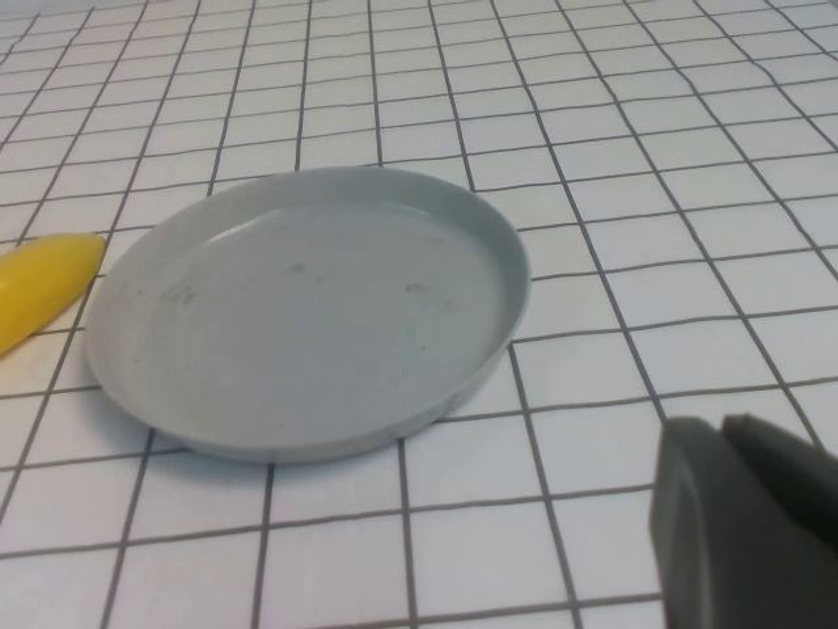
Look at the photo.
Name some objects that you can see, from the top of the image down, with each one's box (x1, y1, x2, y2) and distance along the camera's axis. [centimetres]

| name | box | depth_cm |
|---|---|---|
| gray plate | [86, 168, 529, 463] | 35.6 |
| yellow banana | [0, 235, 105, 355] | 36.4 |

